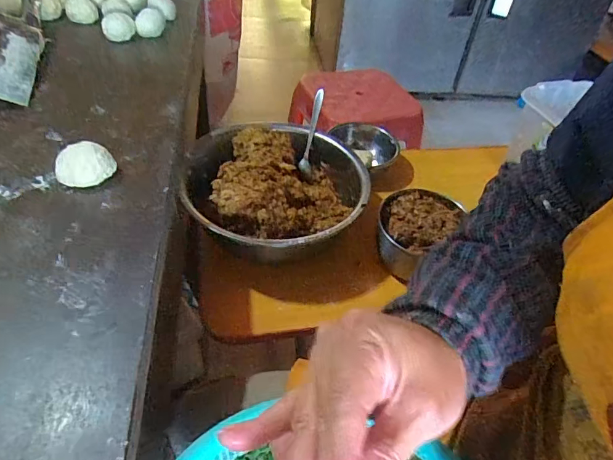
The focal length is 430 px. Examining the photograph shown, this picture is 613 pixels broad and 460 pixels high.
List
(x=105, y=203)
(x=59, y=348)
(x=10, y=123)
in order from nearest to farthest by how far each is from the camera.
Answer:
(x=59, y=348) < (x=105, y=203) < (x=10, y=123)

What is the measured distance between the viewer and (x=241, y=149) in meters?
0.715

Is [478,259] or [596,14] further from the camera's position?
[596,14]

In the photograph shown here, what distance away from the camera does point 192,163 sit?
0.670 metres

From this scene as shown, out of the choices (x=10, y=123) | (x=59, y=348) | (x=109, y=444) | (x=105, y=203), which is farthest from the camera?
(x=10, y=123)

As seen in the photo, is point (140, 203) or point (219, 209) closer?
point (140, 203)

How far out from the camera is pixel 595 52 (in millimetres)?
2301

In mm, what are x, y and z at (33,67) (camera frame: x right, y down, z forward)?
(-421, -251, 674)

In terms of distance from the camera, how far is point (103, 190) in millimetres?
491

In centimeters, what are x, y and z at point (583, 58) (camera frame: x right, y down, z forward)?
(147.1, -91.0, 226.9)

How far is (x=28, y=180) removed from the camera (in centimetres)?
49.3

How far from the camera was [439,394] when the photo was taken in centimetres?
20.7

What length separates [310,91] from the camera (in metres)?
1.177

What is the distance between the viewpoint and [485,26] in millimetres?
2011

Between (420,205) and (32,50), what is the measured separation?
0.667m

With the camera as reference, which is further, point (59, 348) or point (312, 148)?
point (312, 148)

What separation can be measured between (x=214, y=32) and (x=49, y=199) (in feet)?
3.893

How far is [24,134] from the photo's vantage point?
56.6 cm

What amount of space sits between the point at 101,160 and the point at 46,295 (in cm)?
17.2

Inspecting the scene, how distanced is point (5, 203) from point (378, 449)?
0.465 metres

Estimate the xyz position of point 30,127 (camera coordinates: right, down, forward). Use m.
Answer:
(-0.368, -0.136, 0.581)

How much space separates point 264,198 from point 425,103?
5.988ft

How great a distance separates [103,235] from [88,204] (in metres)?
0.060
